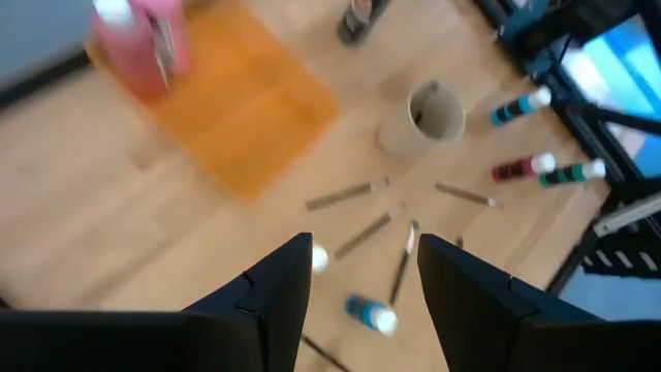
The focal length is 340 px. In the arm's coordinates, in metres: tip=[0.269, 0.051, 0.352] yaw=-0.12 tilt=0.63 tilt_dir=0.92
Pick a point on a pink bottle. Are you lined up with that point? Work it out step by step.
Pink bottle: at (120, 25)
Spot straight below the gripper: (247, 250)
Error right in the picture ≈ -0.138 m
Error up in the picture ≈ 0.204 m
Picture right, in the arm's axes = (cos(yaw), sin(yaw)) = (cos(-0.12), sin(-0.12)) = (0.993, -0.120)
Picture up, in the arm's axes = (-sin(yaw), cos(yaw)) = (0.120, 0.993)
Move = error right × picture right + error up × picture up = -0.138 × (0.993, -0.120) + 0.204 × (0.120, 0.993) = (-0.113, 0.219) m
Target = tip + move = (0.269, 0.051) + (-0.113, 0.219) = (0.156, 0.270) m
Distance to move = √((-0.113)² + 0.219²) = 0.246 m
Lined up (within 0.02 m)? 0.246 ≥ 0.02, so no
